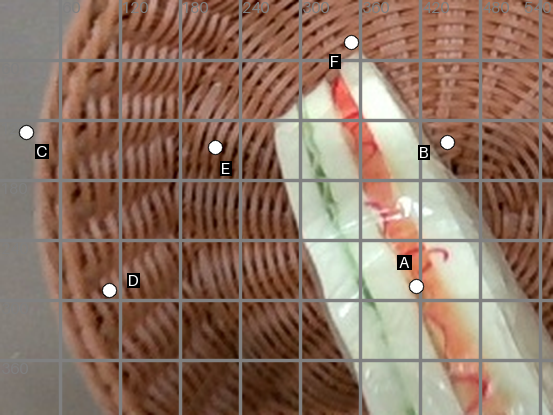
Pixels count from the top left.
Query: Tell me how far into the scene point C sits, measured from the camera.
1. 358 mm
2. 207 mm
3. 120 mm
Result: 1
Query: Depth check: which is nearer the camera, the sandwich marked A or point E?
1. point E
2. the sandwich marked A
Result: 2
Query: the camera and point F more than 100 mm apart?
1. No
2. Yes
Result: 2
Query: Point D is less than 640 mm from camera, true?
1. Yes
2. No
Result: 1
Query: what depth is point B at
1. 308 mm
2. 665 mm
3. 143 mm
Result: 1
